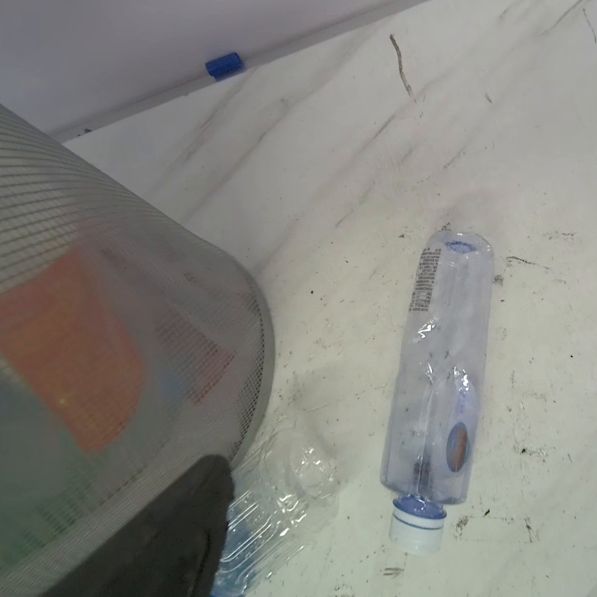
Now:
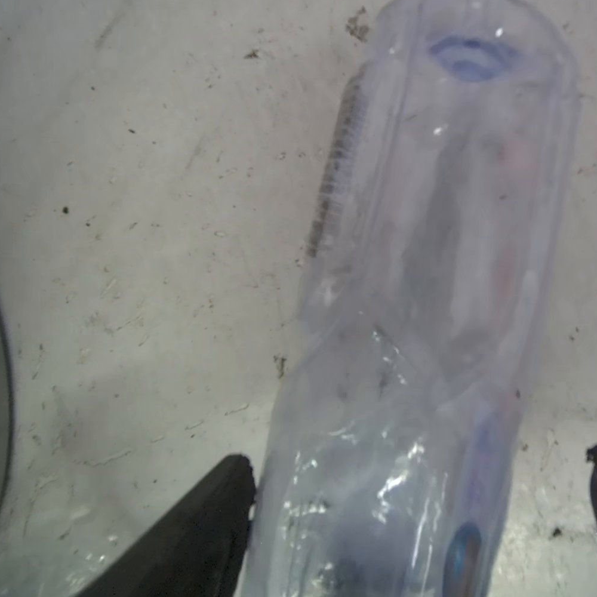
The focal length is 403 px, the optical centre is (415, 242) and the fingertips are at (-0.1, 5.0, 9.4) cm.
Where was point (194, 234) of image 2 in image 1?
[369, 306]
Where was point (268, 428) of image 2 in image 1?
[394, 395]
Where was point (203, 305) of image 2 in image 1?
[370, 338]
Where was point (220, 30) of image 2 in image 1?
[389, 225]
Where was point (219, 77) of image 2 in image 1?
[387, 243]
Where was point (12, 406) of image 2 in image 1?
[271, 380]
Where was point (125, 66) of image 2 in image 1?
[346, 235]
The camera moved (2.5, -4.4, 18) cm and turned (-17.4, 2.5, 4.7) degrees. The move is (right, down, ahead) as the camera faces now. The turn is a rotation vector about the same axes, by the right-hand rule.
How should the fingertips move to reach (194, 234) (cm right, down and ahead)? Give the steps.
Same point in image 1: (369, 306)
Lens distortion: small
Without the rotation = (369, 306) rotated by (17.4, -2.5, -4.7) degrees = (352, 187)
Disparity in x = 352 - 194 = 158 px
Pixels from centre = 352 - 415 = -63 px
Depth = (focal length · move right - pixels from centre · move ahead) / disparity = (403 · 2.5 - (-63) · 18) / 158 = (1007.5 - (-1134)) / 158 = 2141.5 / 158 = 13.6 cm
Right of the camera = (x - centre x) · depth / focal length = (194 - 415) · 13.6 / 403 = -7.5 cm
Down from the camera = (y - centre y) · depth / focal length = (234 - 242) · 13.6 / 403 = -0.3 cm
From the fingertips = (right, down, depth) - fingertips = (-7.5, -0.3, 13.6) - (-0.1, 5.0, 9.4) = (-7.4, -5.3, 4.2) cm
Is that point where the fingertips would close? no
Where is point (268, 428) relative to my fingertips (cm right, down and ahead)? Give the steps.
Same point in image 1: (394, 395)
Lens distortion: small
Without the rotation = (394, 395) rotated by (17.4, -2.5, -4.7) degrees = (385, 268)
Disparity in y = 268 - 428 = -160 px
Pixels from centre = 268 - 242 = 26 px
Depth = (focal length · move down - pixels from centre · move ahead) / disparity = (403 · (-4.4) - 26 · 18) / (-160) = (-1773.2 - 468) / (-160) = -2241.2 / (-160) = 14.0 cm
Right of the camera ≈ -5.1 cm
Down from the camera ≈ 6.1 cm
From the fingertips = (right, down, depth) - fingertips = (-5.1, 6.1, 14.0) - (-0.1, 5.0, 9.4) = (-5.0, 1.1, 4.6) cm
Is that point where the fingertips would close? no
